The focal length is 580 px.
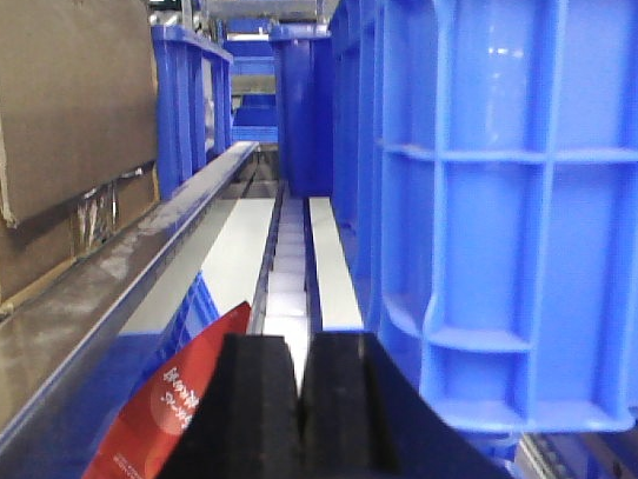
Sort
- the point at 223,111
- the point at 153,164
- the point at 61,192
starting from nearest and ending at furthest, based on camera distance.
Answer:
the point at 61,192, the point at 153,164, the point at 223,111

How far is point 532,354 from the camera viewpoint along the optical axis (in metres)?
0.189

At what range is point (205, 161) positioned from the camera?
68.1cm

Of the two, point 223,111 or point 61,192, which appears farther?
point 223,111

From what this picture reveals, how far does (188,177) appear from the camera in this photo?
1.995 feet

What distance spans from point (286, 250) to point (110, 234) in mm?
147

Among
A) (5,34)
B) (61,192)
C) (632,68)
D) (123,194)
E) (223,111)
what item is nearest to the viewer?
(632,68)

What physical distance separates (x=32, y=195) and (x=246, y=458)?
10.12 inches

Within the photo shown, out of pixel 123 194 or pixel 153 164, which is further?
pixel 153 164

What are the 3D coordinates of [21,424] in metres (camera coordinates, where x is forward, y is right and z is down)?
(0.180, -0.092, 0.057)

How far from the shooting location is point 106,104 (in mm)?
412

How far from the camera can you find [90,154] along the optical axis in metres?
0.375

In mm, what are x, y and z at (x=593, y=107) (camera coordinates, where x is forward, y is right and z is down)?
(173, 80, -39)

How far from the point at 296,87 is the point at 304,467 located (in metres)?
0.563

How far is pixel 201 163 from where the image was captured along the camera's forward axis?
66.6 cm

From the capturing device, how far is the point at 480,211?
0.600 ft

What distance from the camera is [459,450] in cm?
7.6

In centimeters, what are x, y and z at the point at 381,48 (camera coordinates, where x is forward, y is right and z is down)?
(21.3, 2.3, -7.0)

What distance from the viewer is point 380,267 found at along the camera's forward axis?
0.227 metres

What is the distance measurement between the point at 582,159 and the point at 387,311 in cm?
8.4

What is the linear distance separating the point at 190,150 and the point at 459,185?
1.581 feet

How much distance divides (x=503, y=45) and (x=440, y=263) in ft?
0.223

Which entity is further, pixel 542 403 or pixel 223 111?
pixel 223 111
